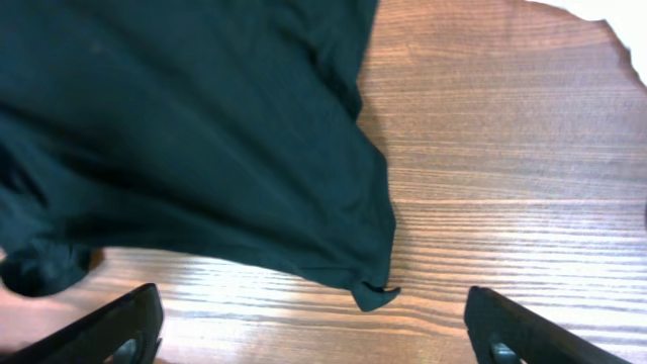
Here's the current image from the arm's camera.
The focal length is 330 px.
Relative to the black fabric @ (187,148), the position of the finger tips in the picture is lower.
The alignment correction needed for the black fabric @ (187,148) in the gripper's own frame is 134 millimeters left and 34 millimeters down.
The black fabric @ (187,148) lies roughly 275 millimeters from the fingertips.
